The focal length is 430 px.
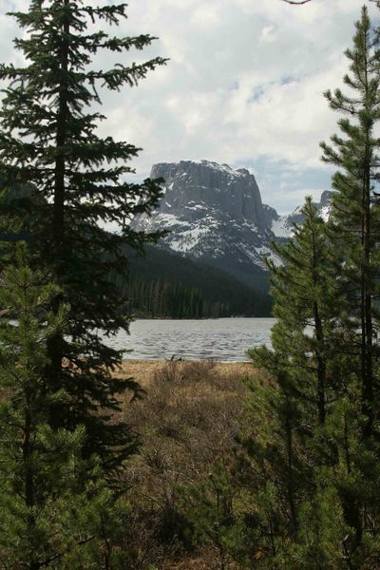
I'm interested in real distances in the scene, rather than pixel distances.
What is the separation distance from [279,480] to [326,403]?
4.30 feet

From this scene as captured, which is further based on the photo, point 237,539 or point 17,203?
point 17,203

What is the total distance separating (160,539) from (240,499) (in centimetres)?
156

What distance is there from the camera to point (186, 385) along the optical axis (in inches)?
629

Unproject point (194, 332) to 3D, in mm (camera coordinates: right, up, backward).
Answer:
(672, -7391, -67500)

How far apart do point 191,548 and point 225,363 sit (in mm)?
17296

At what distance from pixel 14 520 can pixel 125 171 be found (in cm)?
507

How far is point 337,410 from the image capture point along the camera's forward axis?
12.5ft

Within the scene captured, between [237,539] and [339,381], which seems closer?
[237,539]

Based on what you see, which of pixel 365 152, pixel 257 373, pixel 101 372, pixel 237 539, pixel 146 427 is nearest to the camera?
pixel 237 539

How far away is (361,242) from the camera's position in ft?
17.9

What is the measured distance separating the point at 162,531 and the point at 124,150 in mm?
5518

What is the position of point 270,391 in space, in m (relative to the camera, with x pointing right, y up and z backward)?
(1.09, -1.45, -5.83)

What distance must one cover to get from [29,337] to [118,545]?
12.0 ft

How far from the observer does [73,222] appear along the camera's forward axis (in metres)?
6.63

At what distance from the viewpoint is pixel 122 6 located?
699cm

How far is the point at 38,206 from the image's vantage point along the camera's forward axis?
20.4 feet

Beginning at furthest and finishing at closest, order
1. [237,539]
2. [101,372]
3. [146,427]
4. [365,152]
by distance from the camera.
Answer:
[146,427] > [101,372] > [365,152] > [237,539]

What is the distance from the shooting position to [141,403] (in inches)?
491

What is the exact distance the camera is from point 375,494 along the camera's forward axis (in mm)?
3727

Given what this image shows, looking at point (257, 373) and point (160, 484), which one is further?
point (257, 373)

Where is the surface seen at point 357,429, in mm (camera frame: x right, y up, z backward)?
(1717, -1484, -4398)

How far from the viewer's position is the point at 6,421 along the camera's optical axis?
10.2 feet
